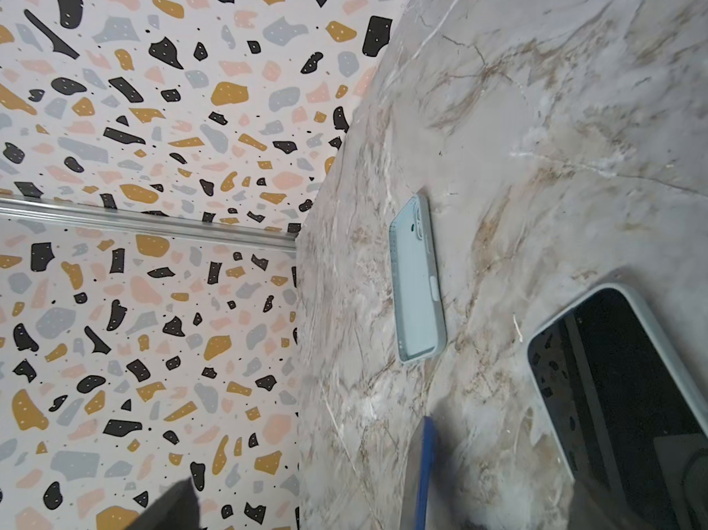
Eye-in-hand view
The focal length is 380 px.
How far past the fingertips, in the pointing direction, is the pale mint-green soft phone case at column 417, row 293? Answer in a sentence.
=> Projected onto the approach axis, the distance from the fingertips to the pale mint-green soft phone case comes to 26.5cm.
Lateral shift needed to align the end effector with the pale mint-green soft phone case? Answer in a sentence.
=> Lining my fingers up with the pale mint-green soft phone case takes a sideways move of 2.9cm right.
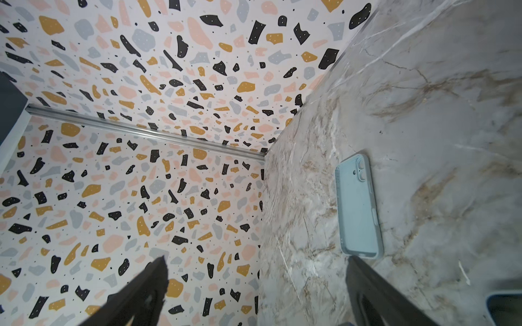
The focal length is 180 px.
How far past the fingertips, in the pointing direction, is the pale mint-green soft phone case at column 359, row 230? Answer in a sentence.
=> Projected onto the approach axis, the distance from the fingertips to the pale mint-green soft phone case comes to 15.0cm.
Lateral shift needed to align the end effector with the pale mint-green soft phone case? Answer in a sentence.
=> Lining my fingers up with the pale mint-green soft phone case takes a sideways move of 15.9cm right.
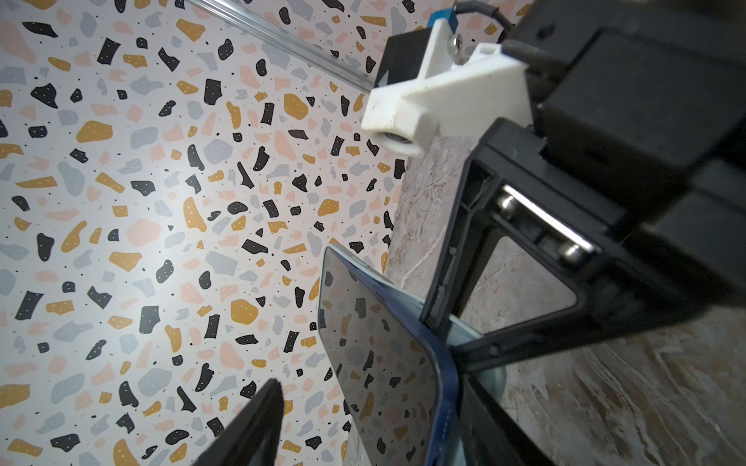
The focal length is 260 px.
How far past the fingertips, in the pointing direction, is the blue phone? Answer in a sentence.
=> Projected onto the approach axis, the distance from the fingertips to the blue phone comes to 1.4cm.
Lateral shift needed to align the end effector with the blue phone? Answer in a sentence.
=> Lining my fingers up with the blue phone takes a sideways move of 1.0cm right.
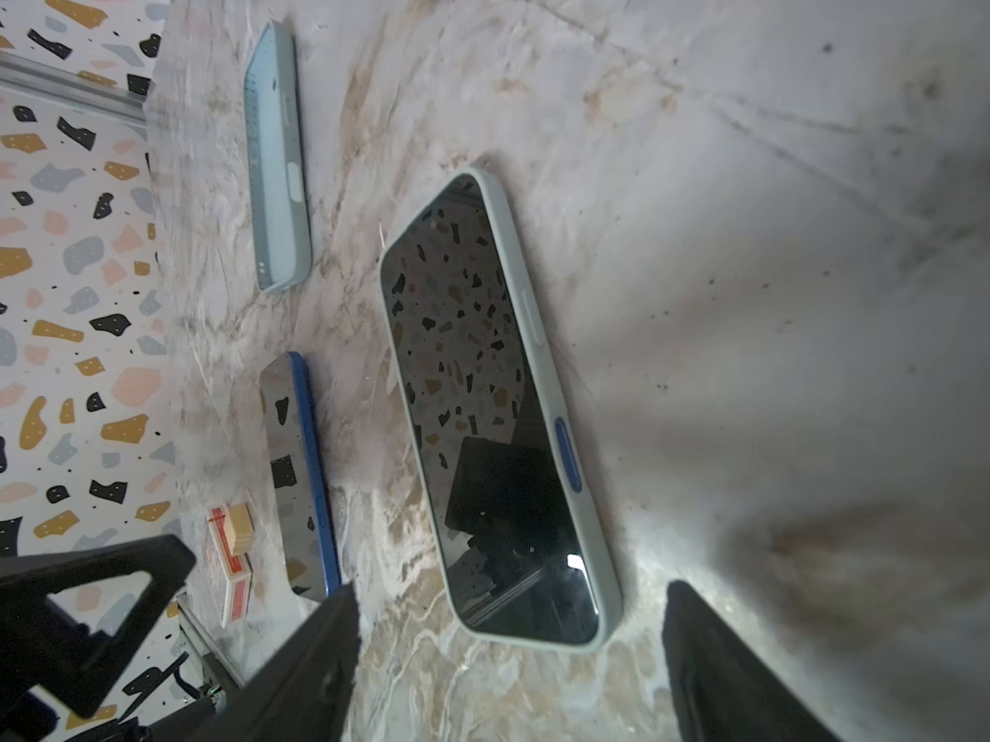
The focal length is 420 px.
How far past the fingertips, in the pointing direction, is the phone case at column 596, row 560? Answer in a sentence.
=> Projected onto the approach axis, the distance from the fingertips to the phone case at column 596, row 560 comes to 2.1cm.
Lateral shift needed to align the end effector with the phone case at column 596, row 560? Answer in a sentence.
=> Lining my fingers up with the phone case at column 596, row 560 takes a sideways move of 2.4cm right.
